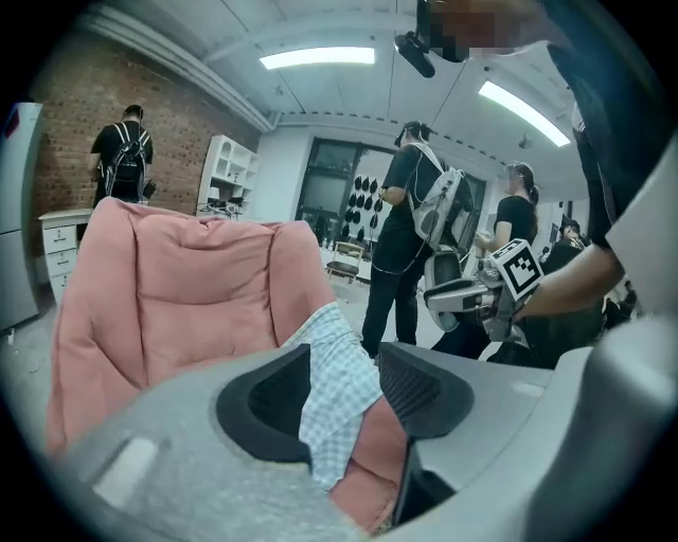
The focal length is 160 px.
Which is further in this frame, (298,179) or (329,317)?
(298,179)

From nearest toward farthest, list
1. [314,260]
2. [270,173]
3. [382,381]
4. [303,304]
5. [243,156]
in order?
1. [382,381]
2. [303,304]
3. [314,260]
4. [243,156]
5. [270,173]

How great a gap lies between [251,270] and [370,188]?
2.870m

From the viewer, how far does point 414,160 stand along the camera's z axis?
0.704m

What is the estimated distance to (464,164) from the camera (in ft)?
7.030

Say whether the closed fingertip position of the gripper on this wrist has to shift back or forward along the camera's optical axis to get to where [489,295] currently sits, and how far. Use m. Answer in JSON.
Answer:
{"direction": "forward", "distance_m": 0.068}

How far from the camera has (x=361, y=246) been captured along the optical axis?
118.31 inches

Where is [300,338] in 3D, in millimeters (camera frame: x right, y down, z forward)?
(-92, 162, 330)

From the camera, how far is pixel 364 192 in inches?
110.22

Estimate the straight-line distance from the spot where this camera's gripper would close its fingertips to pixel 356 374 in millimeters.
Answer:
235

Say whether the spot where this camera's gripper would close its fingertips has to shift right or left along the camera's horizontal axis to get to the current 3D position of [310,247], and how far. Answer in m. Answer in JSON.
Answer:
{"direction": "left", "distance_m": 0.100}

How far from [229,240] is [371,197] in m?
2.843

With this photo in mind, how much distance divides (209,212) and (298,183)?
1587mm

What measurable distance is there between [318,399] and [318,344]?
0.110 metres

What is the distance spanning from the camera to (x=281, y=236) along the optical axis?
0.441m

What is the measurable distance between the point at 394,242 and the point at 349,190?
2.362 metres

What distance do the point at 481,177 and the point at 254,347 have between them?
151.91 inches

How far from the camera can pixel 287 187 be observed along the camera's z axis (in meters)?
2.684

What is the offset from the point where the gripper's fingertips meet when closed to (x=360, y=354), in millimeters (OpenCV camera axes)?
(34, 145, 217)

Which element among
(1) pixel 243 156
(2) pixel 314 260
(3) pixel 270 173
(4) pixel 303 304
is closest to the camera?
(4) pixel 303 304

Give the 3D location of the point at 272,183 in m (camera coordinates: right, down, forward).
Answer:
(-1.302, -1.541, 2.688)

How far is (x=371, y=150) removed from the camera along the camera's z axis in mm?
2610

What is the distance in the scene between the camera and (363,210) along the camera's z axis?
287.0 cm

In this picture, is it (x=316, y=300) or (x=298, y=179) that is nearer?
(x=316, y=300)

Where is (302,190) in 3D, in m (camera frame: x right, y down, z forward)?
(-0.770, -1.472, 2.907)

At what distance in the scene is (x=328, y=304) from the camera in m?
0.393
